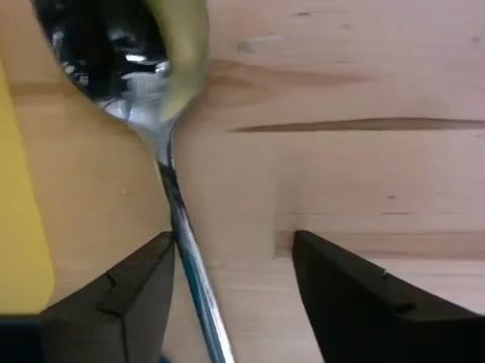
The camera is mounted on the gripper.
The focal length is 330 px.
(1) The gripper needs to line up with the shiny spoon at <167, 178>; what side-to-side move does that take? Report lengths in centimetres. Roughly is fine. Count right as positive.
Solution: -2
